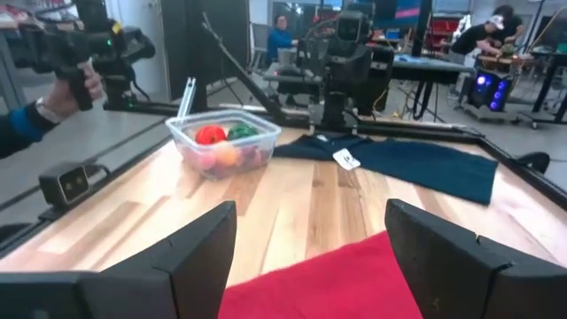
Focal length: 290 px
- In this photo, does pixel (461, 44) lie less than 9 m from the point the shot was taken from?
= Yes.
- I need to know which of pixel (95, 215) and pixel (522, 32) is farther from the camera.
= pixel (522, 32)
- What's the distance between pixel (522, 32) and pixel (95, 215)? Answer in m. Just the number.
= 4.93
- Please tell me the depth of pixel (325, 198) as seen from the camera. Answer in m. Just the number.
= 0.45
- How far away from the viewer does pixel (520, 59) sit? Answer in m. Just the number.
= 3.56
